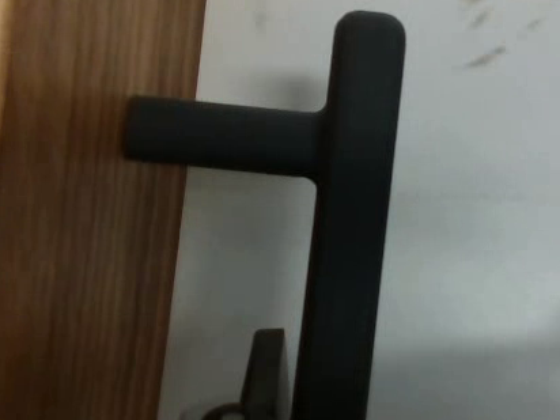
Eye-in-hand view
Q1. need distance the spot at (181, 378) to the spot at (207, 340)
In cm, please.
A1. Just about 1.3 cm.

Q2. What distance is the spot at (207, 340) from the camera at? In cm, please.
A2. It's roughly 22.9 cm from the lens.

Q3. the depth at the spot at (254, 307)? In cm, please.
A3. Roughly 22.8 cm from the viewpoint.

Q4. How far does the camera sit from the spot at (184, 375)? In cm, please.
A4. About 22.9 cm from the camera.

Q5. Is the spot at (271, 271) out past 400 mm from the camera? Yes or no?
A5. no

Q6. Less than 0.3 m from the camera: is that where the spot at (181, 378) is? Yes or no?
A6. yes

